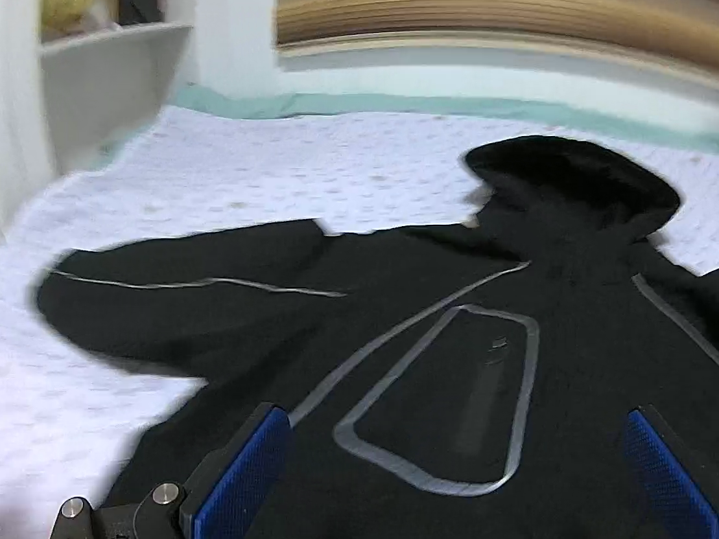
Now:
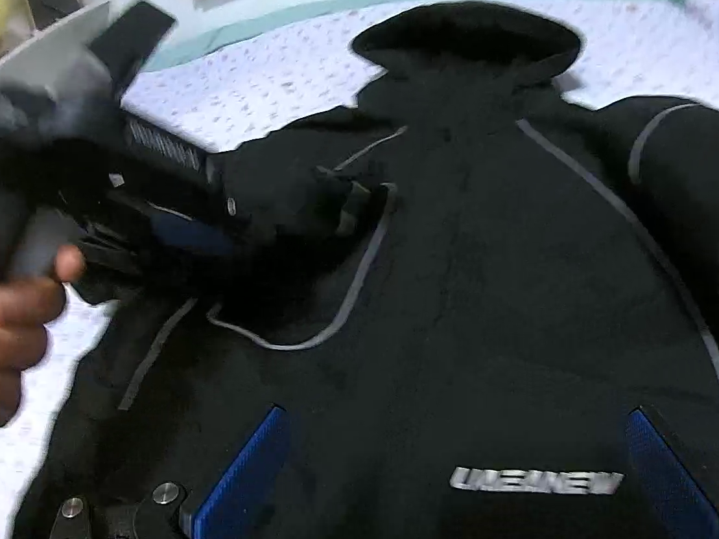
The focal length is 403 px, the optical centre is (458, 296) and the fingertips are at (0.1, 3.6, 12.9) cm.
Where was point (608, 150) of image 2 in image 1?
[713, 313]
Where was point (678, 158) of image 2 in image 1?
out of view
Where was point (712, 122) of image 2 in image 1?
out of view
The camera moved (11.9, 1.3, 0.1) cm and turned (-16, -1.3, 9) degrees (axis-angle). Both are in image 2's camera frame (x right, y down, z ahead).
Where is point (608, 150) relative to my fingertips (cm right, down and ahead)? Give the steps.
Match in image 1: (713, 313)
Lens distortion: too large to triangulate
Depth by eye ≈ 29.5 cm
Right of the camera ≈ 12.1 cm
Down from the camera ≈ -11.8 cm
From the fingertips = (right, down, depth) - fingertips = (12.1, -11.8, 29.5) - (0.1, 3.6, 12.9) = (12.0, -15.4, 16.6) cm
Would closing now pinch that exact spot? no
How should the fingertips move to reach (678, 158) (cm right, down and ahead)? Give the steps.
Match in image 1: out of view, so can't triangulate
Depth by eye ≈ 19.5 cm
Right of the camera ≈ 12.5 cm
Down from the camera ≈ -7.9 cm
From the fingertips = (right, down, depth) - fingertips = (12.5, -7.9, 19.5) - (0.1, 3.6, 12.9) = (12.4, -11.5, 6.6) cm
Would closing now pinch that exact spot? no
